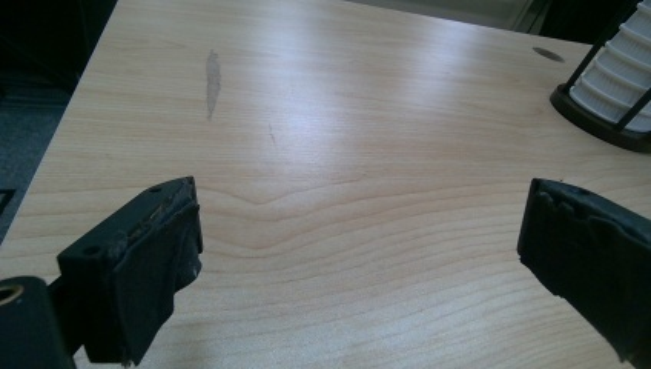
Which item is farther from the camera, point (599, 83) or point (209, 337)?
point (599, 83)

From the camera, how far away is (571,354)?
0.134m

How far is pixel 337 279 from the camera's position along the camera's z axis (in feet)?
0.443

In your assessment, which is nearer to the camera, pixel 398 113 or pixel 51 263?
pixel 51 263

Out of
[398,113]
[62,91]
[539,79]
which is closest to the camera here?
[398,113]

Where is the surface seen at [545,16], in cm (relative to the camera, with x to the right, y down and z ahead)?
(104.8, -79.1, 155.6)

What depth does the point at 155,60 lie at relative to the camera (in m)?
0.226

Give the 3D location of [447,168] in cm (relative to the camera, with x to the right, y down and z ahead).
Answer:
(7.9, -1.0, 21.1)

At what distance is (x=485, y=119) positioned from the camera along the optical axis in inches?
10.93

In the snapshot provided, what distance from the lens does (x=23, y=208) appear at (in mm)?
127

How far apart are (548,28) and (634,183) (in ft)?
4.917

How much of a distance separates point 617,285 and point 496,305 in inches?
3.38

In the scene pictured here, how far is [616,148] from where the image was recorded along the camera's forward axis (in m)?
0.297

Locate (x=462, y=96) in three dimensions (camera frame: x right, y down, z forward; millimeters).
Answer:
(126, -79, 300)

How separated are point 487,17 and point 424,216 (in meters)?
1.887

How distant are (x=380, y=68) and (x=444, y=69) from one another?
0.082 metres

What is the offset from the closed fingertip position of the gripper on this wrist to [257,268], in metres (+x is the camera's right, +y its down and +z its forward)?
(-0.037, 0.027, 0.018)

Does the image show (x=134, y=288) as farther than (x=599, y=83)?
No

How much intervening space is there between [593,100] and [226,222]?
350mm

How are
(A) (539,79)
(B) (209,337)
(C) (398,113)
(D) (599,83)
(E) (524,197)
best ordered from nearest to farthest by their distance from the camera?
(B) (209,337)
(E) (524,197)
(C) (398,113)
(D) (599,83)
(A) (539,79)

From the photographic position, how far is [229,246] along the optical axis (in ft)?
0.442

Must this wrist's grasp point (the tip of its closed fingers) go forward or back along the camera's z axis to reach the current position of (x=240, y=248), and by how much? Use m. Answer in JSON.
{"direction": "forward", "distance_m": 0.023}

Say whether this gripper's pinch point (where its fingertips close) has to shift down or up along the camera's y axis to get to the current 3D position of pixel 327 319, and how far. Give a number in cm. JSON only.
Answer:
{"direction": "down", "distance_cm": 4.3}

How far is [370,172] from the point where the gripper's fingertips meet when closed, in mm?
80

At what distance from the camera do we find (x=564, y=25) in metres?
1.338

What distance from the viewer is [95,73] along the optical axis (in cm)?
20.1

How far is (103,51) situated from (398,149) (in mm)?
206
